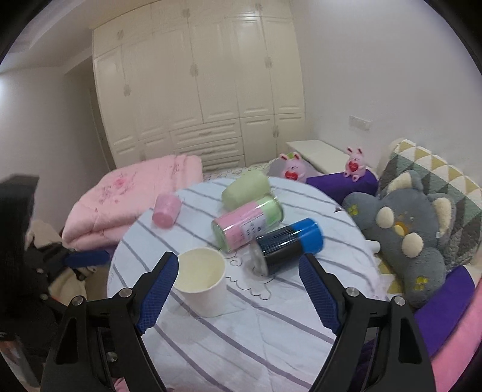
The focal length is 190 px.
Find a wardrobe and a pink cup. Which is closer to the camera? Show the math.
Wardrobe: pixel (203, 78), depth ≈ 159.6 cm
Pink cup: pixel (168, 203), depth ≈ 42.5 cm
Comparison: 42.5 < 159.6
Answer: pink cup
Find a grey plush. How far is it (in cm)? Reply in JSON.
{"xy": [364, 213], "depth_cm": 68.3}
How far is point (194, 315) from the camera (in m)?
0.238
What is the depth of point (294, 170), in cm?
74.6
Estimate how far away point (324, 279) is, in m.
0.085
